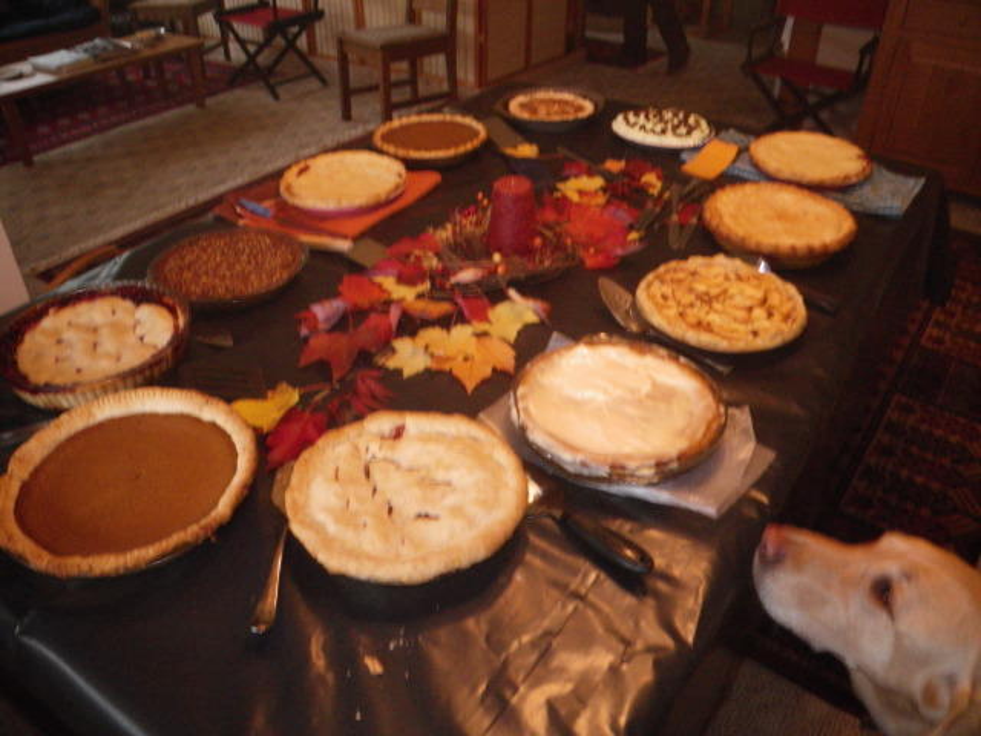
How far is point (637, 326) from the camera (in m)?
1.174
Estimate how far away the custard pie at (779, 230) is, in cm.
143.7
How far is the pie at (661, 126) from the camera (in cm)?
185.9
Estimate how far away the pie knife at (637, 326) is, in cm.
118.9
